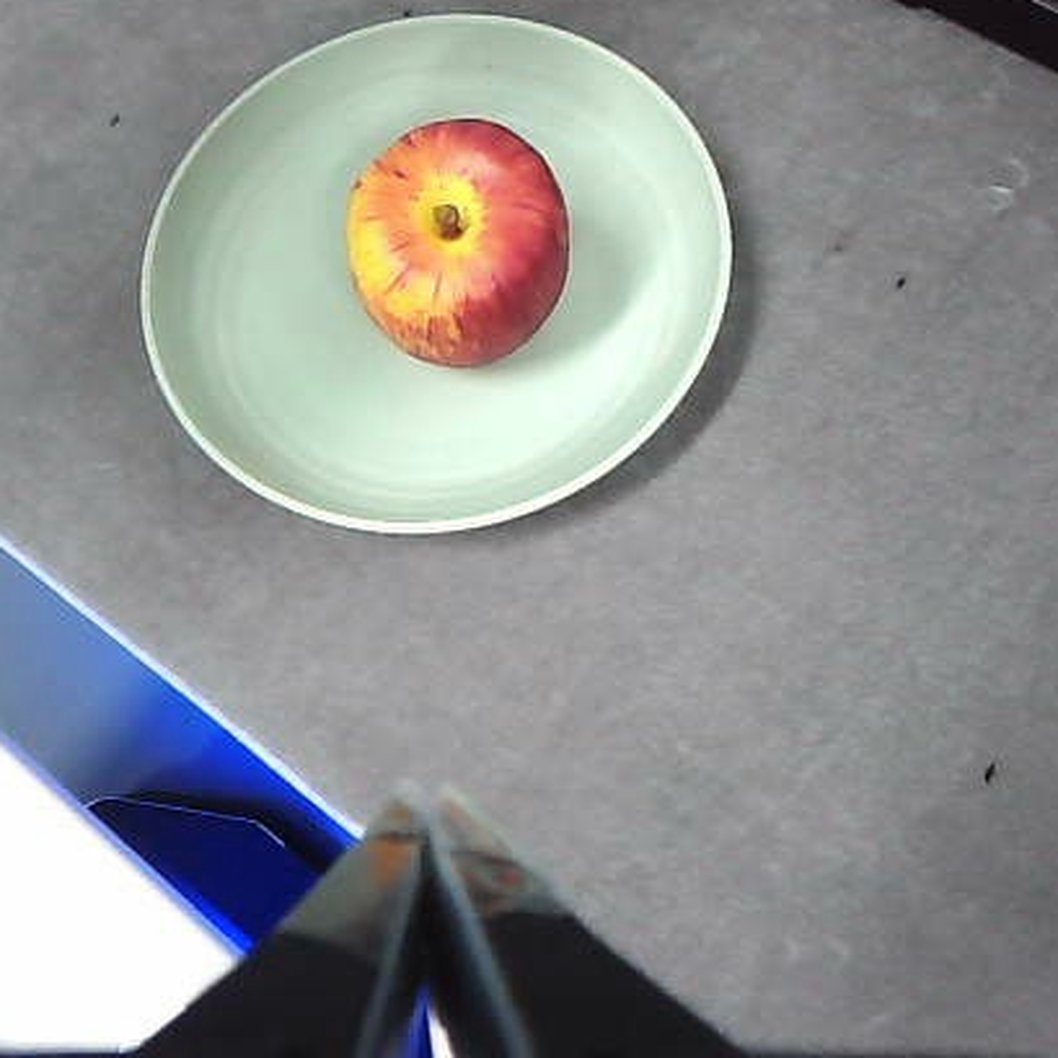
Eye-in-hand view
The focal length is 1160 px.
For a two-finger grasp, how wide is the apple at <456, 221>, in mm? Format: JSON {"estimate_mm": 67}
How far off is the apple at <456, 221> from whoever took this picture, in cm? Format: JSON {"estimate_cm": 35.5}
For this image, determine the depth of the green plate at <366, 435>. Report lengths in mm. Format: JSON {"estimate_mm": 403}
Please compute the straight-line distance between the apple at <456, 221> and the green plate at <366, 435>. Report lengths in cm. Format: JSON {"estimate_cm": 8.2}
